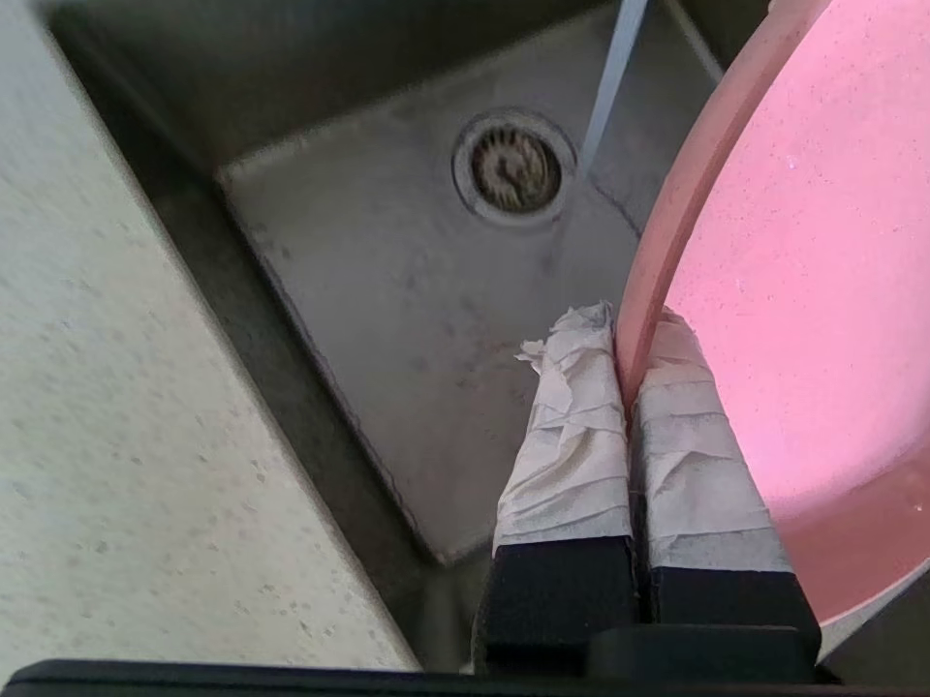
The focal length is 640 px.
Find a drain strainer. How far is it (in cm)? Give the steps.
Location: (515, 151)
Edges: (455, 148), (565, 185)
Size in pixels = sqrt((565 - 455)^2 + (185 - 148)^2) = 116 px
Actual size ≈ 10.1 cm
Depth = focal length * actual size / size in pixels = 640 * 10.1 / 116 = 55.7 cm
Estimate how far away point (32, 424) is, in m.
0.266
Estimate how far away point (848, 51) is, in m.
0.124
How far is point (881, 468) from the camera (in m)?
0.204
